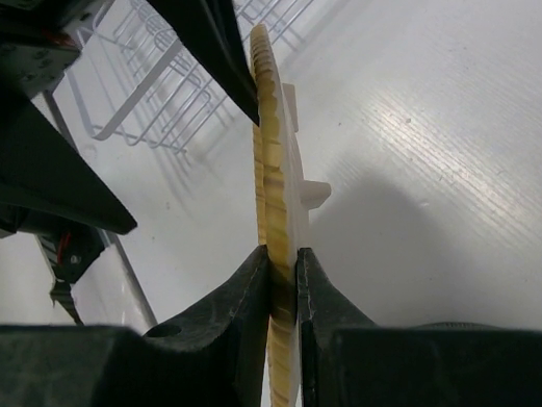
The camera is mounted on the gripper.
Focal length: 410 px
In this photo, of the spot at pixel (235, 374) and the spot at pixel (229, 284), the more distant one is the spot at pixel (229, 284).
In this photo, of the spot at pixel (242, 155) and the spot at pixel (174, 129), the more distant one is the spot at pixel (174, 129).
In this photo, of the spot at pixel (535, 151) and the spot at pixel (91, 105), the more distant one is the spot at pixel (91, 105).
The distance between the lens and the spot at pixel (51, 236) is fifty-eight centimetres.
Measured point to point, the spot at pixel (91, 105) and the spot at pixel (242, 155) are thirty-three centimetres apart.
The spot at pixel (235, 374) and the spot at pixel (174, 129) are forty-six centimetres apart.
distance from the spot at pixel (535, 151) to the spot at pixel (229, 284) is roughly twenty-six centimetres
